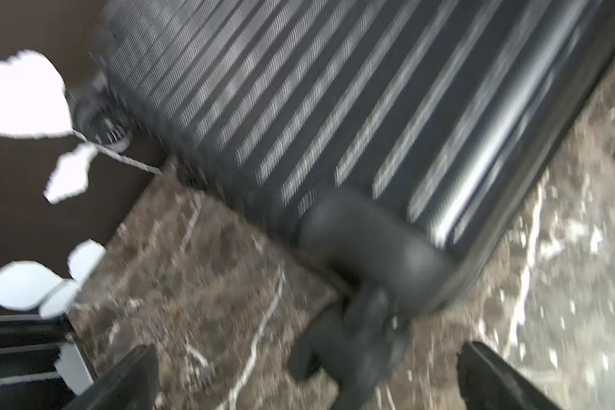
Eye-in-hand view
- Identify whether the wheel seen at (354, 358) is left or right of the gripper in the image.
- Right.
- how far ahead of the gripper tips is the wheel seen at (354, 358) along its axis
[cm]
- 3.6 cm.
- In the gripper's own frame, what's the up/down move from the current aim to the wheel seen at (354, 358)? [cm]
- Down: 5.2 cm.
